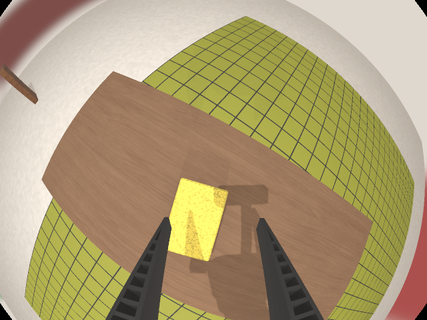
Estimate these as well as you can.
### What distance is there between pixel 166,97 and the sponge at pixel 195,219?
0.202 m

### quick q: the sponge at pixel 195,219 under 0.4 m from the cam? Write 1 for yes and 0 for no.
1

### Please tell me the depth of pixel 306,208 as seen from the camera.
0.224 m

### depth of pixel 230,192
0.222 m

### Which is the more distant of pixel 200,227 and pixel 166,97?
pixel 166,97

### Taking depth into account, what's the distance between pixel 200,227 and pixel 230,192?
0.068 m

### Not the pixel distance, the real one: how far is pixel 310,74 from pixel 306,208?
0.317 m

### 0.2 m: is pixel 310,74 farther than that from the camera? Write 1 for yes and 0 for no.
1

